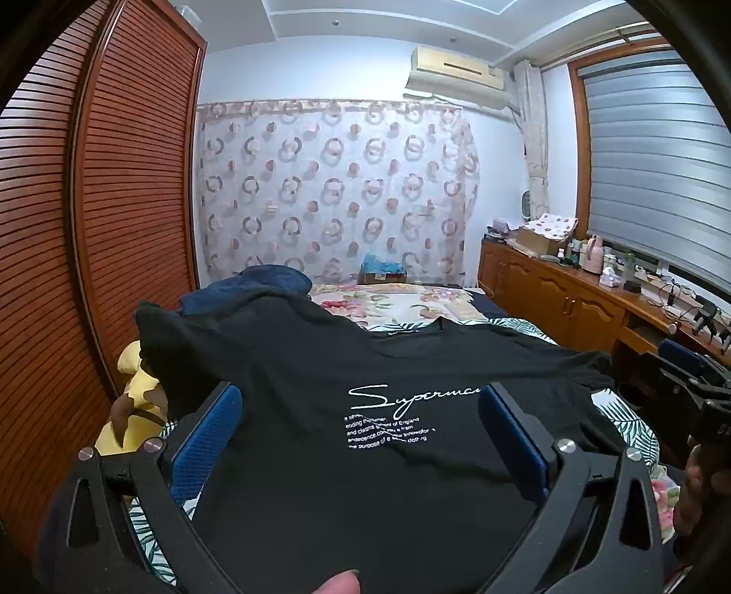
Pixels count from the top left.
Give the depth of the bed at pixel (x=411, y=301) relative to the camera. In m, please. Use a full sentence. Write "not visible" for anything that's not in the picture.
The z-distance from the camera to the bed at pixel (x=411, y=301) is 1.40 metres.
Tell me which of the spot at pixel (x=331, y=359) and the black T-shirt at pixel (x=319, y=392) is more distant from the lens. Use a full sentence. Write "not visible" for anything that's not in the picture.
Of the spot at pixel (x=331, y=359) and the black T-shirt at pixel (x=319, y=392), the one with the larger depth is the spot at pixel (x=331, y=359).
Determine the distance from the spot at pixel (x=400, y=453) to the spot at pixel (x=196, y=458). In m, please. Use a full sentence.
Between the spot at pixel (x=400, y=453) and the spot at pixel (x=196, y=458), the distance is 0.22 metres.
